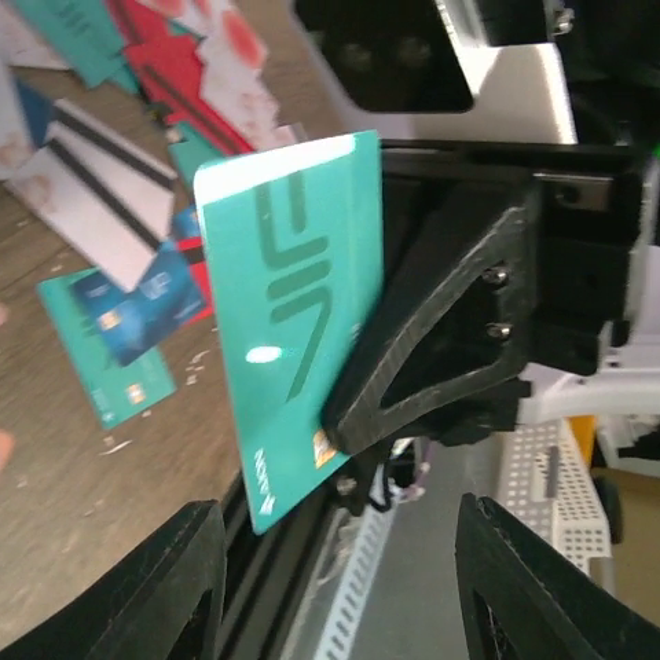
Prompt: In the wrist camera image, what side-to-side and up-down translation aligns the tool tip with the teal card near 292,213 (cm)? Digits only. Use signs: + is right and up.
Response: [-1.0, +4.8]

Prompt: How far off is the blue card near 135,319 from whoever took this picture (cm)? Digits only.
Response: 32.2

Prompt: lateral delta fingertips to the blue card near 135,319
In cm, please. Digits only. Count right as positive.
Response: -12.2

Prompt: Ignoring left-right and up-down, how far ahead of the fingers along the gripper's pointing direction is the teal card near 292,213 (cm)? Digits only.
Response: 3.8

